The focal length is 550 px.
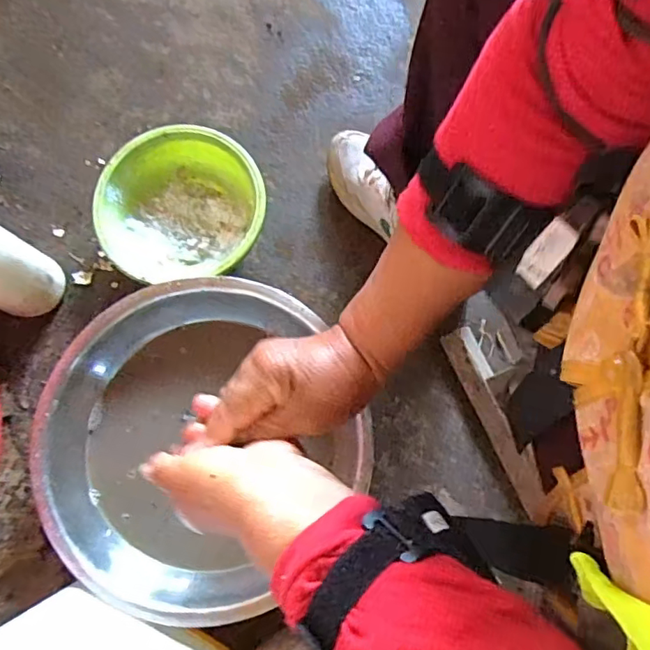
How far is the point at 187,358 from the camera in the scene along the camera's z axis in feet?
2.07

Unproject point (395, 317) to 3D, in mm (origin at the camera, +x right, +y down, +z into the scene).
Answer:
(44, -5, 342)

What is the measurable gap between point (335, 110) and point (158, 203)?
0.26 metres

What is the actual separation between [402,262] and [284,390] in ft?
0.35

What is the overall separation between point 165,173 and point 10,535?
17.76 inches

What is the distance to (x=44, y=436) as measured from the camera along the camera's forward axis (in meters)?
0.56

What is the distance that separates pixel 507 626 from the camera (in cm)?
23.3

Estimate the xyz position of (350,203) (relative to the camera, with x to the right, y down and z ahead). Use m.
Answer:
(0.032, -0.151, 0.686)

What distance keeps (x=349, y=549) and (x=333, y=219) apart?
0.49m

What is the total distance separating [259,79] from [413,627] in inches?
27.11

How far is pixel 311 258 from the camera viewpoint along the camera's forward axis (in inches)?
26.86

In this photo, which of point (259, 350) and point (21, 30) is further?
point (21, 30)

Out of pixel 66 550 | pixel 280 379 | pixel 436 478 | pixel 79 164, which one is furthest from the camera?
pixel 79 164

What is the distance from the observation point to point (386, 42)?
2.449 feet

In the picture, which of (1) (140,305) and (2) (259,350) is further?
(1) (140,305)

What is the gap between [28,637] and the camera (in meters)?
0.45

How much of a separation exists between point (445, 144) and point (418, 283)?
0.08 meters

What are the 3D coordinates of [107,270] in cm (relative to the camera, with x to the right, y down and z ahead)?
(-26.6, -6.6, 67.4)

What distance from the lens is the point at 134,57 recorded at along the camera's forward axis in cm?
73.0

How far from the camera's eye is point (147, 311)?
1.941 ft

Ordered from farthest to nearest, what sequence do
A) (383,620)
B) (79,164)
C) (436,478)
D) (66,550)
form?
(79,164) > (436,478) > (66,550) > (383,620)

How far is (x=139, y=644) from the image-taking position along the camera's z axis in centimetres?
49.7

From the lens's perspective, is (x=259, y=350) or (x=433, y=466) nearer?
(x=259, y=350)
